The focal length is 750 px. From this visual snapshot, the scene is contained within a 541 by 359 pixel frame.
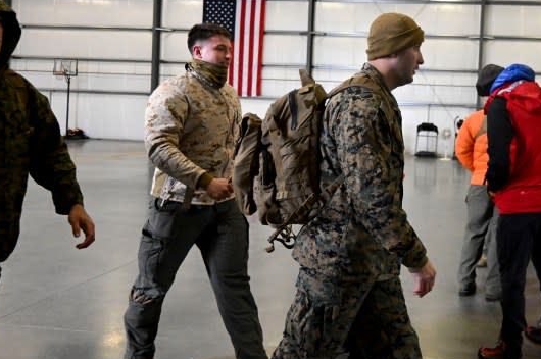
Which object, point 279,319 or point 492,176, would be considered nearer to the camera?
point 492,176

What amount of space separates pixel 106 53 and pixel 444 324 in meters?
24.4

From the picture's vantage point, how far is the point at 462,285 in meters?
5.82

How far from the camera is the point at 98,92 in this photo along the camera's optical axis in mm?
27814

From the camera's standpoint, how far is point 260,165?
8.57ft

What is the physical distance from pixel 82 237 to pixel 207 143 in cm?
455

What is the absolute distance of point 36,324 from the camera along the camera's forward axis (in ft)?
15.2

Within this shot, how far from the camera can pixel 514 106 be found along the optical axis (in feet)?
12.6

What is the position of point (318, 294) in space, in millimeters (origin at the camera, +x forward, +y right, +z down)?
(2467, 162, 383)

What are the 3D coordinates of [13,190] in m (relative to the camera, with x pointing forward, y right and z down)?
(2.48, -0.85, 0.04)

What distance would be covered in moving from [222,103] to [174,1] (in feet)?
79.0

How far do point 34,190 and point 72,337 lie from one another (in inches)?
319

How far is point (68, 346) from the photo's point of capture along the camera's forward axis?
421cm

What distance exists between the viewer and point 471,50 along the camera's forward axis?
80.7ft

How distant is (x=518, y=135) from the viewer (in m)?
3.86

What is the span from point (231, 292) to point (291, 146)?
1.28m

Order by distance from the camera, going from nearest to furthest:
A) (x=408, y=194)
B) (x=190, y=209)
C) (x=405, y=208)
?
1. (x=190, y=209)
2. (x=405, y=208)
3. (x=408, y=194)

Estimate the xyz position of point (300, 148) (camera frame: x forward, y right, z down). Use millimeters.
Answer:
(2470, 100, -102)

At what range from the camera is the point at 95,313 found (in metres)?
4.95

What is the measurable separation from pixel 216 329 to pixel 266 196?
7.48 ft

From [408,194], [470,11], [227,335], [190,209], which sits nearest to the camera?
[190,209]

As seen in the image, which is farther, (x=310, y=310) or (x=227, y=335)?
(x=227, y=335)

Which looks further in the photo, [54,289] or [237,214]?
[54,289]
